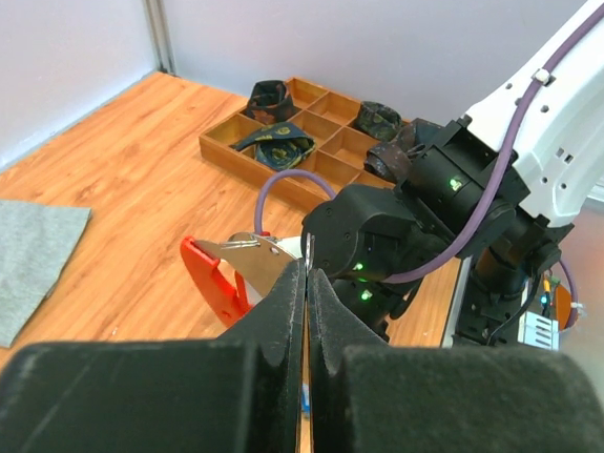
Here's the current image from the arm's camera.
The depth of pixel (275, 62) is 0.823 m.
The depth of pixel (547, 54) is 0.290 m.
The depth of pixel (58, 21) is 0.681 m.
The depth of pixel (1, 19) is 0.604 m.
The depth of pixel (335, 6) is 0.701 m.
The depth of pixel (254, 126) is 0.702 m.
